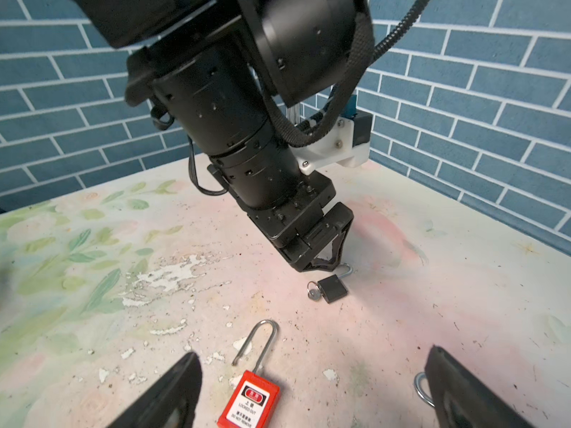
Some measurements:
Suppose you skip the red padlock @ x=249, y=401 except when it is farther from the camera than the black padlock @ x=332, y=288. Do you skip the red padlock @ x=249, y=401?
yes

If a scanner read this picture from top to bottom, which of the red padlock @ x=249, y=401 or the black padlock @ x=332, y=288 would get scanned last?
the red padlock

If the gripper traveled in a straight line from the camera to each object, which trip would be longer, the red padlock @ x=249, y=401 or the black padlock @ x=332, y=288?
the black padlock

